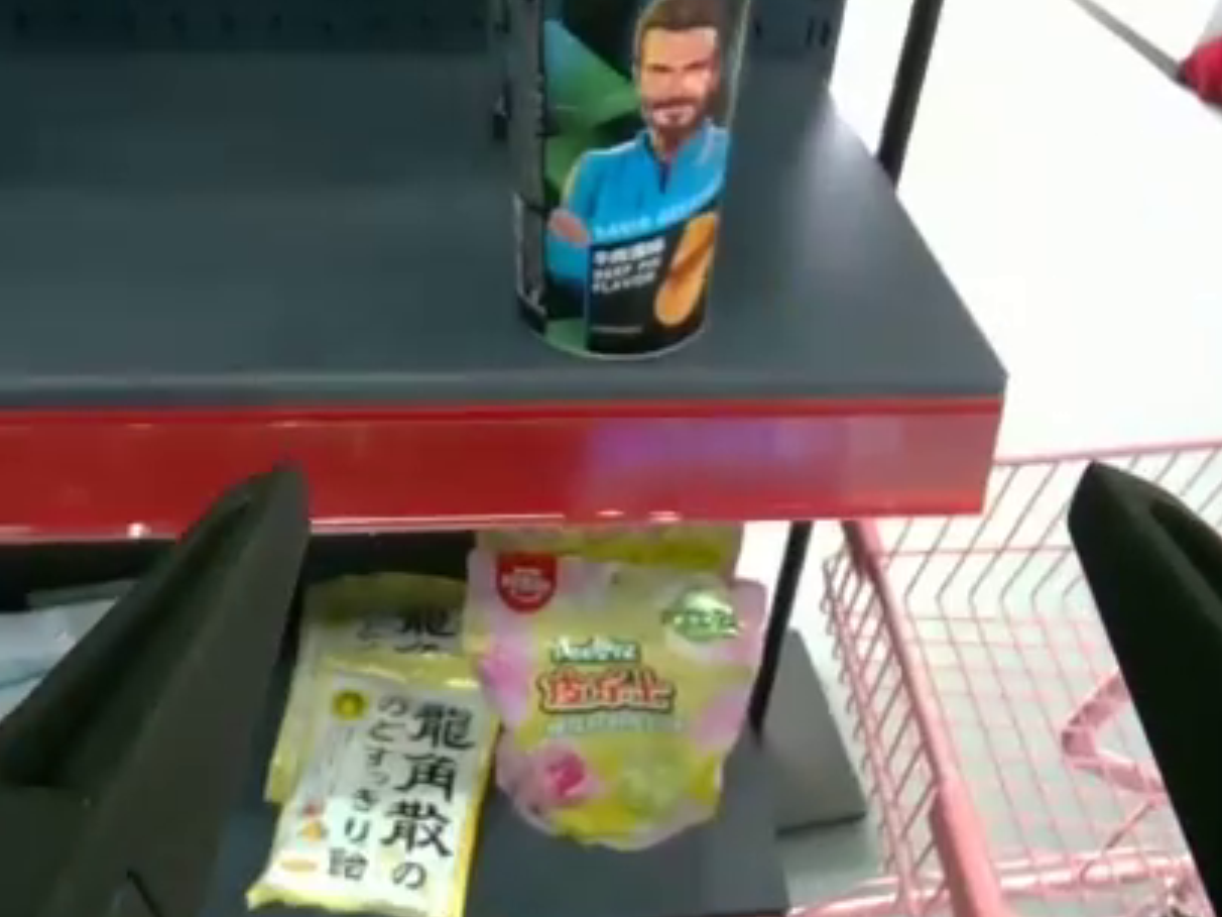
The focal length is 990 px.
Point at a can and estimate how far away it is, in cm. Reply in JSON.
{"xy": [621, 52], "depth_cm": 25.0}
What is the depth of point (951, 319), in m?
0.346
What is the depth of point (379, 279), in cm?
35.0
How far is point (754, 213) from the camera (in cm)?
39.1
